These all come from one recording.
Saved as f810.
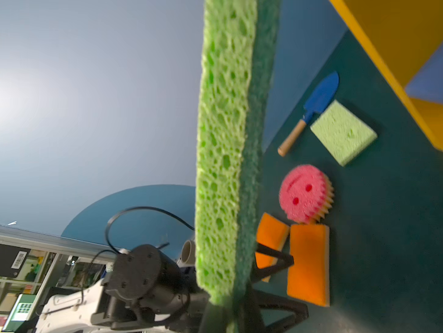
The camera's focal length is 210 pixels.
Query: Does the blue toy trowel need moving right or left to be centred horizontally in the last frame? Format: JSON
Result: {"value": "left"}
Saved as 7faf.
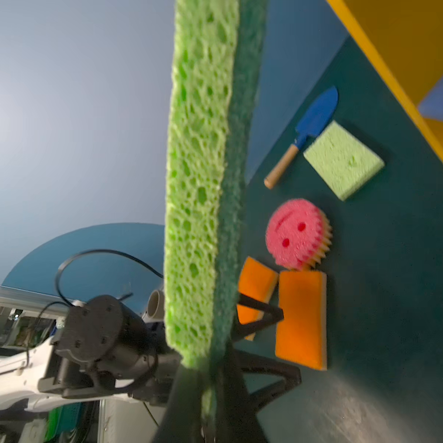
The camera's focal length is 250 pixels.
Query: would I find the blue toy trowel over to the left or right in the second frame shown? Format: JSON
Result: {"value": "right"}
